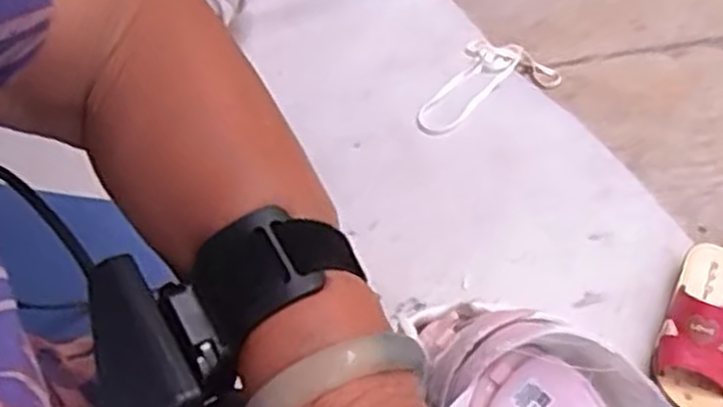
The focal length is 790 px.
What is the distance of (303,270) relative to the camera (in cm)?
26.8

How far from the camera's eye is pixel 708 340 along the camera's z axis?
801mm

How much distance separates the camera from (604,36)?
1.247m

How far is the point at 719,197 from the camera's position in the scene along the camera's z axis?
102.6 cm

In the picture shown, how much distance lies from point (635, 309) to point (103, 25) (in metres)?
0.764

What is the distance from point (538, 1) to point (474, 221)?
0.475 meters

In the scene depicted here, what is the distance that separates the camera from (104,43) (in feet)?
0.975

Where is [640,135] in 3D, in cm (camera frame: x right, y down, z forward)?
(40.5, -9.8, 111.9)

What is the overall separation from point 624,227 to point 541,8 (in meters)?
0.460

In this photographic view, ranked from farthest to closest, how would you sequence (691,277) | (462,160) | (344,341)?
1. (462,160)
2. (691,277)
3. (344,341)

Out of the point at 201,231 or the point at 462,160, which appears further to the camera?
the point at 462,160

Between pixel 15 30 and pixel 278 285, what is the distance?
0.115 metres

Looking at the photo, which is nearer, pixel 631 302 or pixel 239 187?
pixel 239 187

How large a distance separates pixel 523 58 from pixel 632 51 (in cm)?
18.1

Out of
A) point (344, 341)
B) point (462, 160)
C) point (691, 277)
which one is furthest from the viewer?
point (462, 160)

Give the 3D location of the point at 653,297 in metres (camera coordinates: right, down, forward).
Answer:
(0.349, 0.112, 0.915)

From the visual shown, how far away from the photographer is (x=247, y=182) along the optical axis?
284 millimetres

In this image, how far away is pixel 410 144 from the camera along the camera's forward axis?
1.123 m

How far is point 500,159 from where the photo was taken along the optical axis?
42.00 inches

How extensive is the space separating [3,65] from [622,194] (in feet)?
2.884

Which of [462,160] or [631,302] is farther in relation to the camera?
[462,160]

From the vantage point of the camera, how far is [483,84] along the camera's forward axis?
119.1 centimetres

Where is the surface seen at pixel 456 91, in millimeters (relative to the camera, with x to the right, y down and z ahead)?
(144, -165, 1178)
